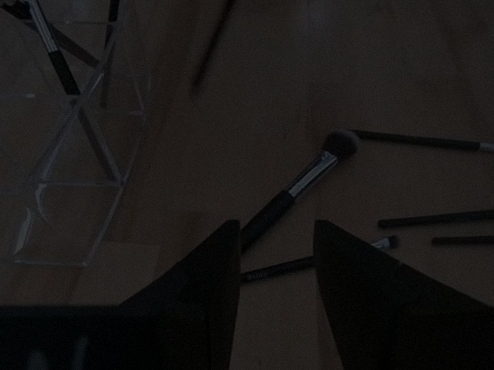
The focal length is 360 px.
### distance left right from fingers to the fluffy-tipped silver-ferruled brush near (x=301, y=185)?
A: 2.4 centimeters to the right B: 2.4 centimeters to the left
A: 2.4 centimeters to the right

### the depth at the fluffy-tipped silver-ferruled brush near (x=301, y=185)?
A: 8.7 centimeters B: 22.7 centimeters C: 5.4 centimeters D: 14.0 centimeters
B: 22.7 centimeters

